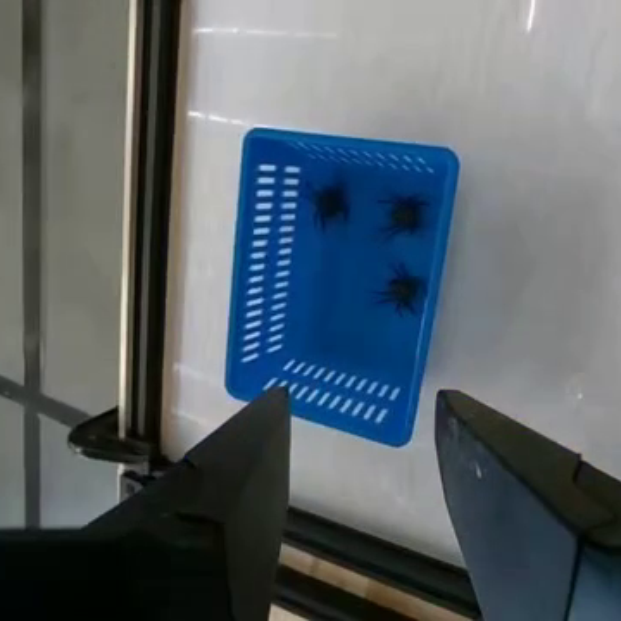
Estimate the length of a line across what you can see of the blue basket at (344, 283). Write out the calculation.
Physical size ≈ 15.2 cm
Edges: (320, 424), (352, 138)
Size in pixels = √((352 - 320)² + (424 - 138)²) = 288 px
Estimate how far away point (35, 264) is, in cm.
163.9
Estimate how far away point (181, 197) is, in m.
0.385
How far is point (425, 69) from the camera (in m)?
0.303
